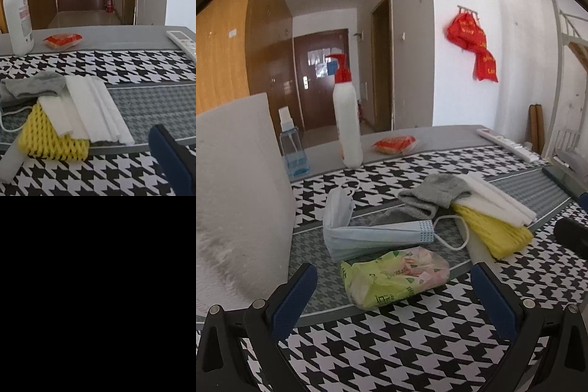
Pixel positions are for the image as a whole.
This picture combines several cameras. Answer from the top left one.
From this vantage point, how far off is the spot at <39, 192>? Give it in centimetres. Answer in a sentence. In camera coordinates, the spot at <39, 192> has a depth of 15.2cm.
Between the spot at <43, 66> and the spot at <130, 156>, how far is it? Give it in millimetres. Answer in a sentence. The vector from the spot at <130, 156> to the spot at <43, 66> has a length of 231mm.
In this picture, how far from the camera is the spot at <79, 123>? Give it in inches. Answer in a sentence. The depth of the spot at <79, 123> is 7.8in.
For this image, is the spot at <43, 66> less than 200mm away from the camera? no
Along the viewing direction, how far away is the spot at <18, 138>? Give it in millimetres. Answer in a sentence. From the viewpoint of this photo, the spot at <18, 138> is 189mm away.
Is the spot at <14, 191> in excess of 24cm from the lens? no
